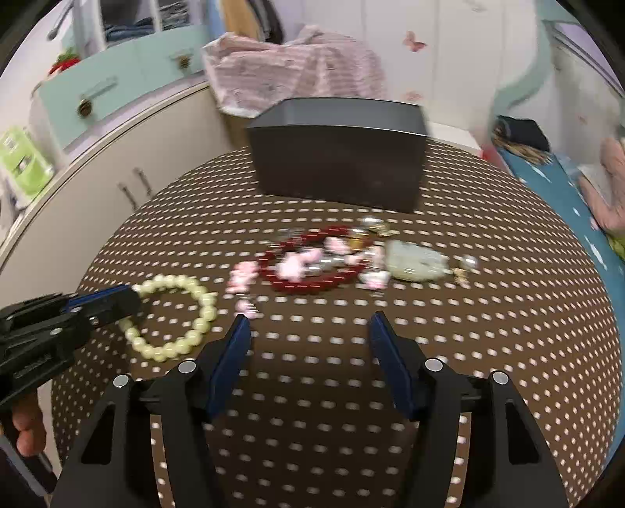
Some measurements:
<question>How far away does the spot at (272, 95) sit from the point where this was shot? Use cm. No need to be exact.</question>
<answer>67 cm</answer>
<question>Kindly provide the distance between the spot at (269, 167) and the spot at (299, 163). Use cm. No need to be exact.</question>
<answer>3 cm</answer>
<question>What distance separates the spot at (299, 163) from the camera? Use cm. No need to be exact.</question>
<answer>18 cm</answer>
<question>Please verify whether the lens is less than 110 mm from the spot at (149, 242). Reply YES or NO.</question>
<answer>NO</answer>
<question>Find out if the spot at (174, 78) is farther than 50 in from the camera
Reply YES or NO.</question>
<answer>NO</answer>
